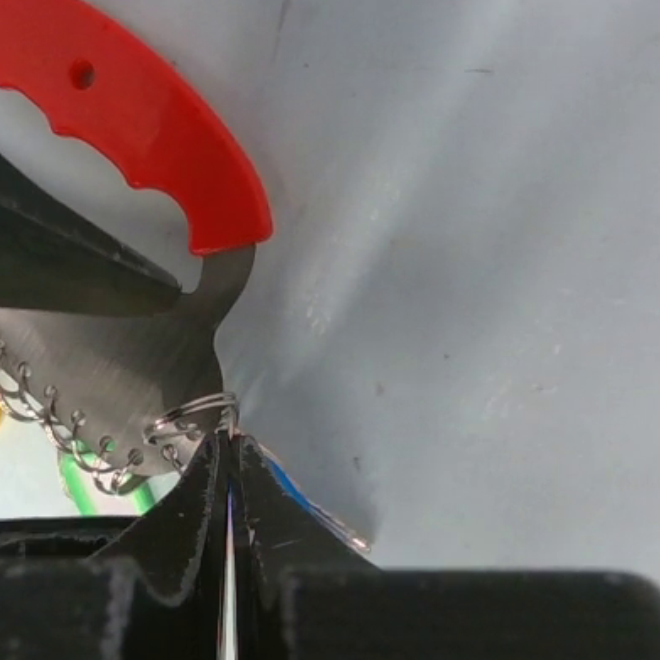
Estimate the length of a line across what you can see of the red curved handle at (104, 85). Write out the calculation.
Actual span ≈ 2.9 cm
Endpoints: (66, 135), (140, 41)
Span in the image = √((140 - 66)² + (135 - 41)²) = 120 px
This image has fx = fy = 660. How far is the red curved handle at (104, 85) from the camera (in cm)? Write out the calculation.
Distance from the camera = focal length · actual span / span in the image = 660 · 2.9 / 120 = 15.9 cm
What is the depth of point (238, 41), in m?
0.15
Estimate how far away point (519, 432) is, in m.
0.16
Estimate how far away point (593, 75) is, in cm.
13.5
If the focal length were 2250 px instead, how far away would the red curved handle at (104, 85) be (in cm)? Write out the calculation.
Distance from the camera = focal length · actual span / span in the image = 2250 · 2.9 / 120 = 54.4 cm
